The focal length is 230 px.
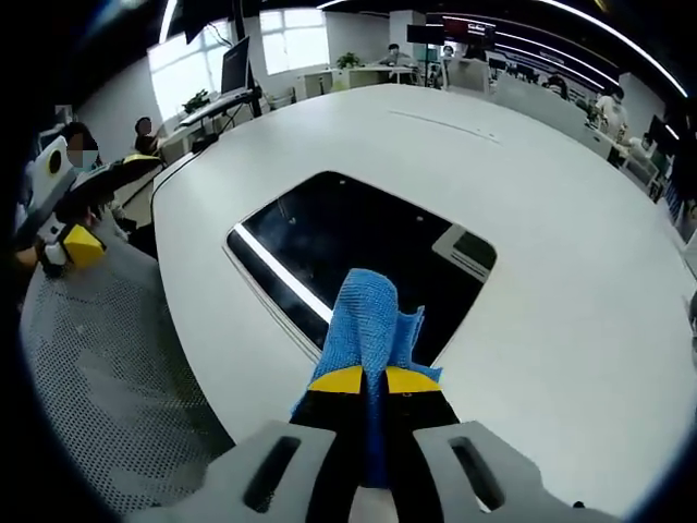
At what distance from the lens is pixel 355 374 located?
0.09 metres

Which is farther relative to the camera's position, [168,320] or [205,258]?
[205,258]

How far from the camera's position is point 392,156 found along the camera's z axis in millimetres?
299

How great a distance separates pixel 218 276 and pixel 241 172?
0.22 metres

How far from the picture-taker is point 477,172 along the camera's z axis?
0.27m

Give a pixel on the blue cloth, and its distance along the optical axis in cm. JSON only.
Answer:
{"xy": [368, 311], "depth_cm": 12.0}

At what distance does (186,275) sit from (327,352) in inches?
7.13

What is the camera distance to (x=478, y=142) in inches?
13.63

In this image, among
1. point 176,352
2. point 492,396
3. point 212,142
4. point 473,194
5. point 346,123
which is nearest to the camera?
point 492,396

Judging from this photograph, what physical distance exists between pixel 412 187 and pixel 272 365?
0.22 meters

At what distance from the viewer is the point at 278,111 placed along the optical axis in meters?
0.63

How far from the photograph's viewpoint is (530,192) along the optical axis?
0.24 metres

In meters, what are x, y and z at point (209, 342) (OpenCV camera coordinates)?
(-0.117, 0.060, 0.143)

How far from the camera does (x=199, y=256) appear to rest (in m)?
0.20

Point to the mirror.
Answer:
[338, 234]

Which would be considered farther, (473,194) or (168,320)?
(473,194)

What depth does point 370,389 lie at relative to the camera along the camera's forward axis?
0.298 ft

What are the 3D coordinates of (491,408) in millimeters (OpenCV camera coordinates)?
(79, 87, 103)

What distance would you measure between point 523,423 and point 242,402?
18.1cm
